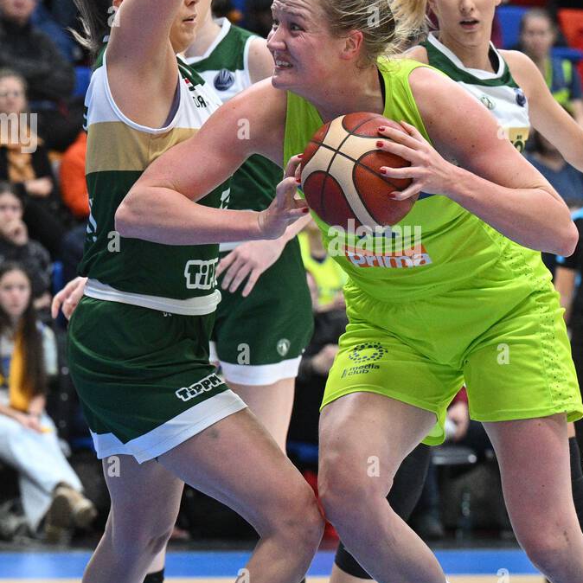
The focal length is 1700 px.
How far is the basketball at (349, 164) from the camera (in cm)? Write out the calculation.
Edge pixels: (356, 113), (356, 227)
Real span: about 22.5 cm
Apparent span = 227 - 113 = 114 px
Distance = focal length * real span / apparent span = 1700 * 22.5 / 114 = 335.5 cm
